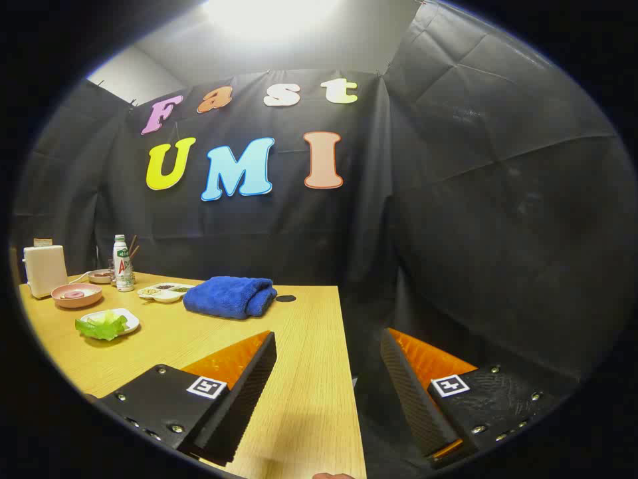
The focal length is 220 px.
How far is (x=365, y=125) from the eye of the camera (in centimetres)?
56.3

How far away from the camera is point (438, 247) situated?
48.0cm

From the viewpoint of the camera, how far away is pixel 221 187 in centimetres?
58.1

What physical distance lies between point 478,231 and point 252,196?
590 mm

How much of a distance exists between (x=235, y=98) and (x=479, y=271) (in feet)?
3.082

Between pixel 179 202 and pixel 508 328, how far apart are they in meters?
0.956

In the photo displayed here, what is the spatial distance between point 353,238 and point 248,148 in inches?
17.36

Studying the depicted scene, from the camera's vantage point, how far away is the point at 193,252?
1.926 ft

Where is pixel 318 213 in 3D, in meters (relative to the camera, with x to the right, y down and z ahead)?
(-0.003, -0.083, 0.596)

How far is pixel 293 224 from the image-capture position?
594mm

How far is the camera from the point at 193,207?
0.580 meters

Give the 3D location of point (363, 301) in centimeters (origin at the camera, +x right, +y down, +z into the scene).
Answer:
(12.9, 21.0, 61.0)

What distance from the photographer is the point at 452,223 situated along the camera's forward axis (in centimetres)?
45.4

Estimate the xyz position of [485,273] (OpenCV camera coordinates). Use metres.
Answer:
(0.365, 0.083, 0.371)

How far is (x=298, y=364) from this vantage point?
0.221 metres

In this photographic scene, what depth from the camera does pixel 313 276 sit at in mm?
605

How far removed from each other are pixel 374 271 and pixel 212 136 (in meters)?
0.706

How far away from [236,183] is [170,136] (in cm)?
38.9
